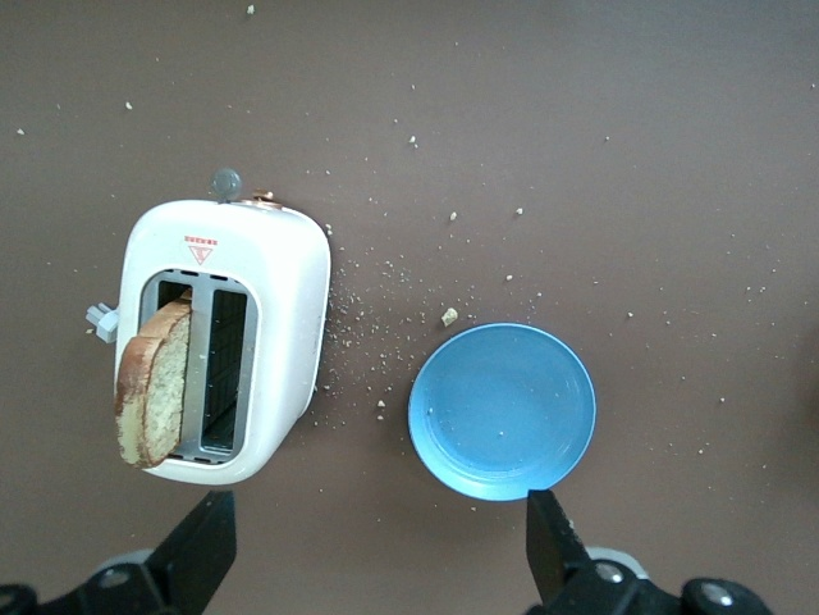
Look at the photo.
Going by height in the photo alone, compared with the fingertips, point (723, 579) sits lower.
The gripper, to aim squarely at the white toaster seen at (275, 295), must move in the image up.
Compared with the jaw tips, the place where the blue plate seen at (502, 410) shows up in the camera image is higher.
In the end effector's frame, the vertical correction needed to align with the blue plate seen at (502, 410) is 7.7 cm down.
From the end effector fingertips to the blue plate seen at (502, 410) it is 39.3 cm.
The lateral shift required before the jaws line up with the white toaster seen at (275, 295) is 9.2 cm to the left.
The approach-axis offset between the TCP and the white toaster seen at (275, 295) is 20.6 cm.
